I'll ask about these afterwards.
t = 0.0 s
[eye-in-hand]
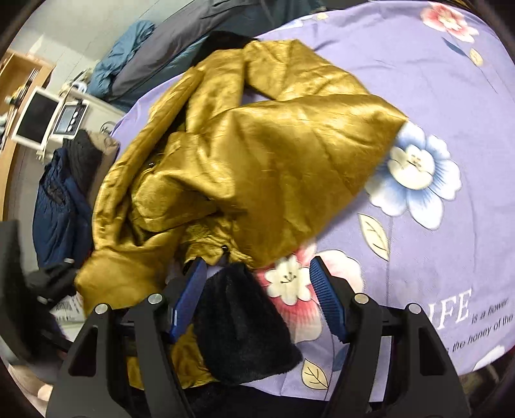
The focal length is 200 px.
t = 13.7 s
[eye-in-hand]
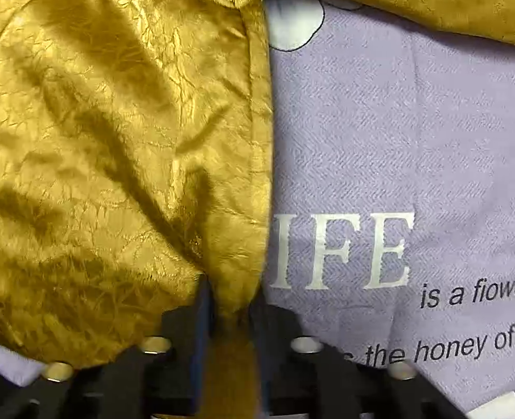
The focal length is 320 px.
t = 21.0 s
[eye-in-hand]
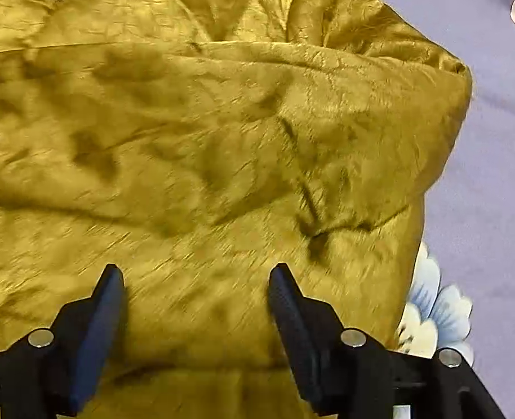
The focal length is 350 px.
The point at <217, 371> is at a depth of 17 cm.
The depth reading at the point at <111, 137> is 15 cm.
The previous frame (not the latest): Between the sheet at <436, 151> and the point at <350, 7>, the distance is 9 cm.
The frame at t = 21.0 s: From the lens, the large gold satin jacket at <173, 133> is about 15 cm away.
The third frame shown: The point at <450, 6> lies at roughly 26 cm from the camera.
